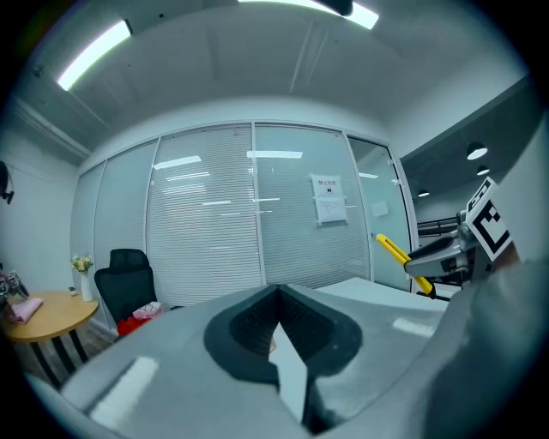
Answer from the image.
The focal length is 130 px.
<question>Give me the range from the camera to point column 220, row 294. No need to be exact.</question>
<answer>Roughly 36 in.</answer>
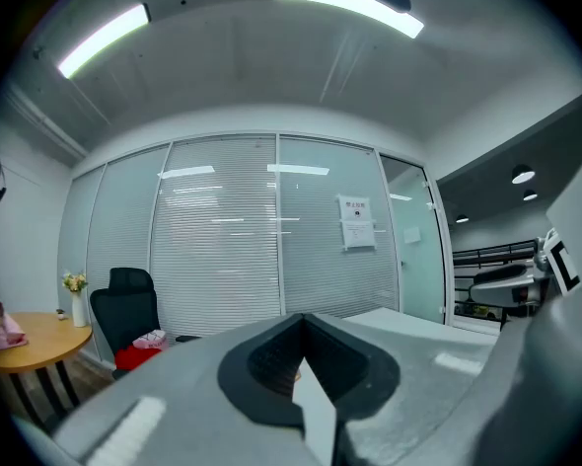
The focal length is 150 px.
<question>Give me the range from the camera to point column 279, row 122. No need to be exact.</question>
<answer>Roughly 52 in.</answer>
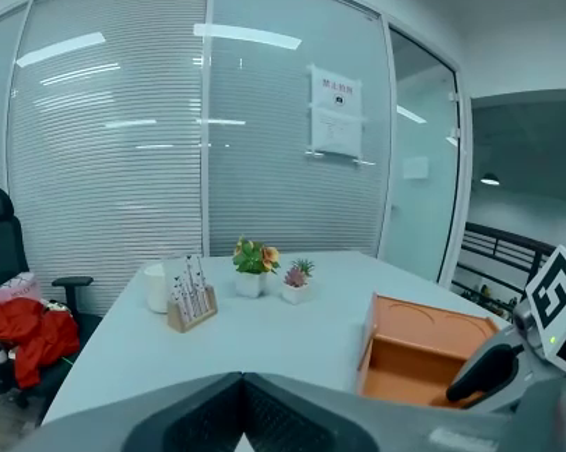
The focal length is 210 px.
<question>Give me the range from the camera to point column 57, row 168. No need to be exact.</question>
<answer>Roughly 26 in.</answer>
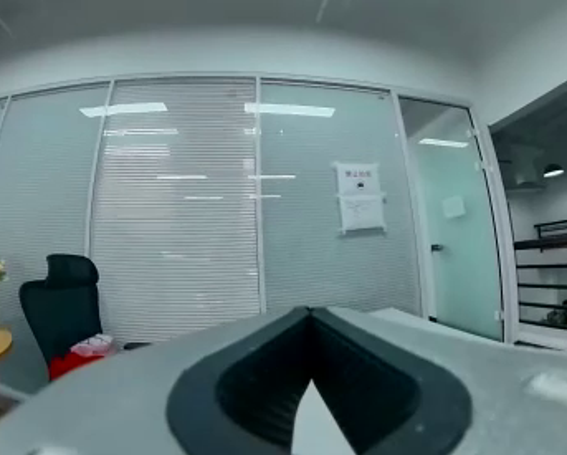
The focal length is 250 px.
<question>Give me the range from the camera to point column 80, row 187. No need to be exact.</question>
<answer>Roughly 54 in.</answer>
